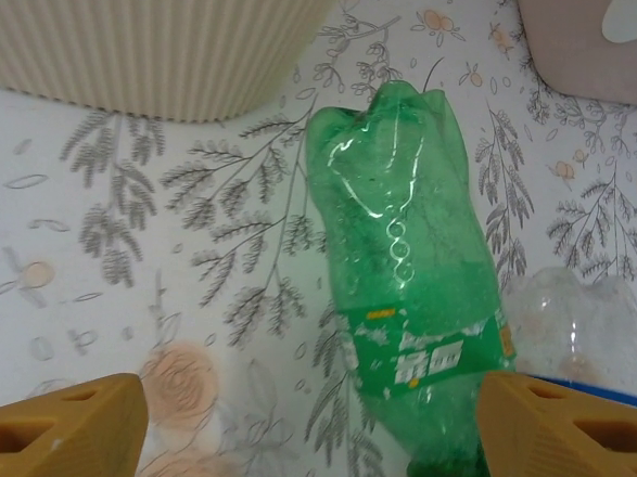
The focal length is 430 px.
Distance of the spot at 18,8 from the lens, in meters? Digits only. 0.107
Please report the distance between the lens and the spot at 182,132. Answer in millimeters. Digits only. 177
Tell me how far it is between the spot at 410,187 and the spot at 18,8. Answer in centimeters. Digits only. 12.0
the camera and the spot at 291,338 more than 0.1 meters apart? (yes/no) Yes
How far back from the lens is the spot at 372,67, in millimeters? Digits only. 222
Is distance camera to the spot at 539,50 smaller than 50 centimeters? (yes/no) Yes
